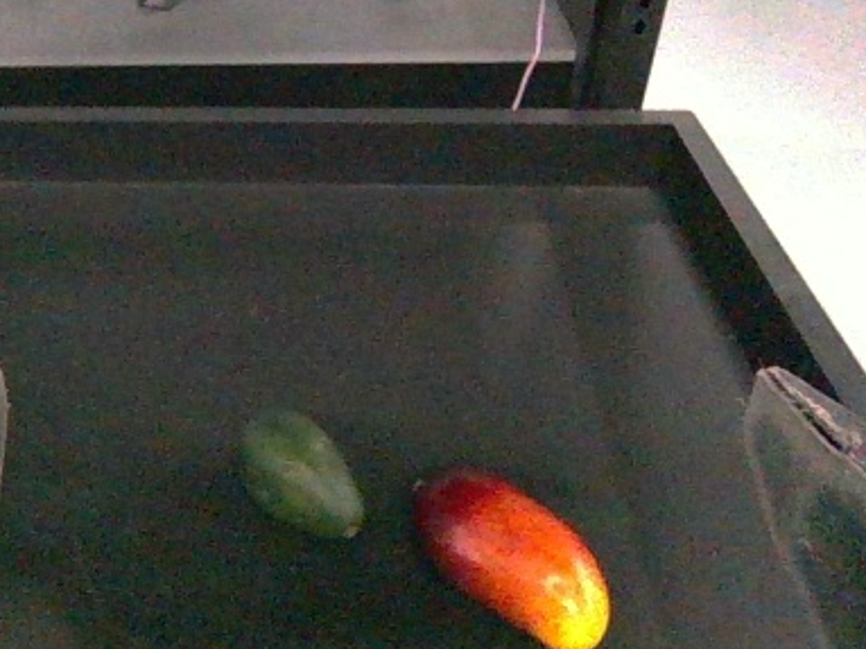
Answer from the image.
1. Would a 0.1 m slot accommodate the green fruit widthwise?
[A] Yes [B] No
A
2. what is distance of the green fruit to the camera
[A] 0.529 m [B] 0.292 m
A
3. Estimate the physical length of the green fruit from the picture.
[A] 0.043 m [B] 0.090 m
B
